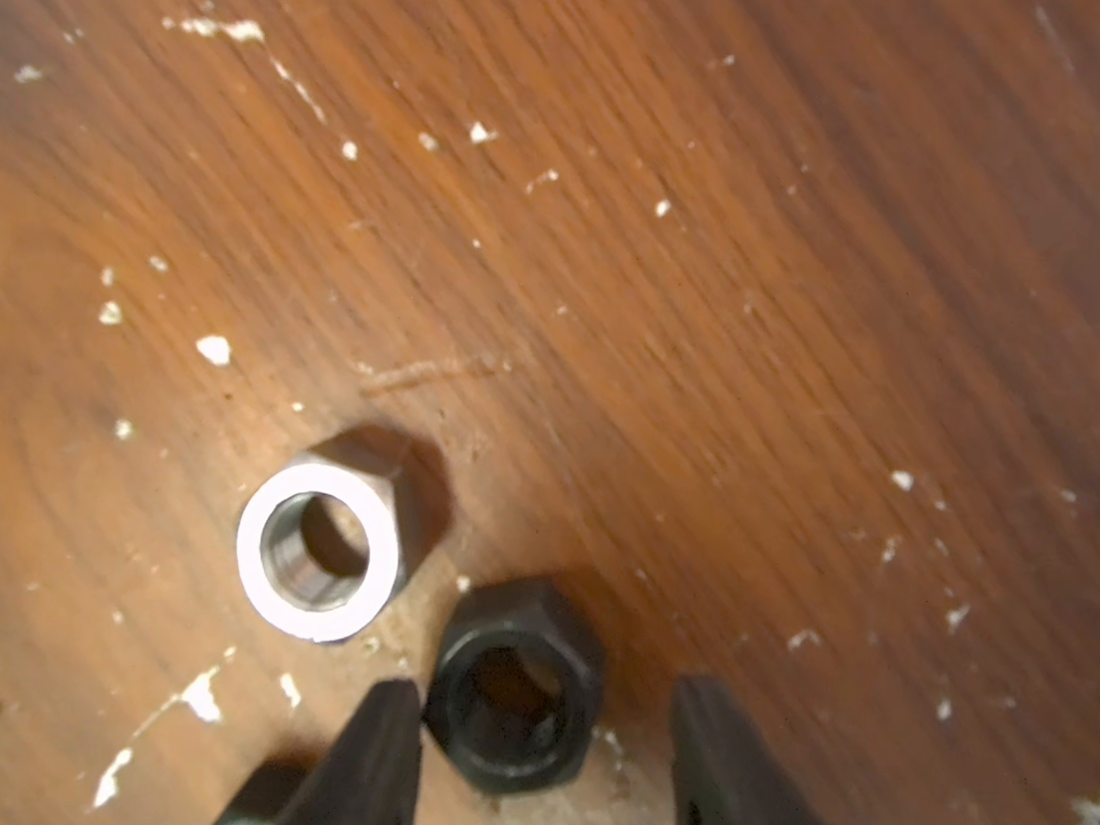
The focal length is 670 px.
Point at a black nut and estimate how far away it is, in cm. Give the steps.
Position in the image: (515, 700)
Edges: (436, 665), (601, 705)
Size in the image = sqrt((601 - 436)**2 + (705 - 665)**2) = 170 px
Real size ~ 2.4 cm
Distance = focal length * real size / size in the image = 670 * 2.4 / 170 = 9.5 cm
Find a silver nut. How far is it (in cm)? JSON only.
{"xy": [321, 551], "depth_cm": 10.6}
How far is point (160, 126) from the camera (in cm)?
11.3
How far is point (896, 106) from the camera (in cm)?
10.3
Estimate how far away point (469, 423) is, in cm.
10.8
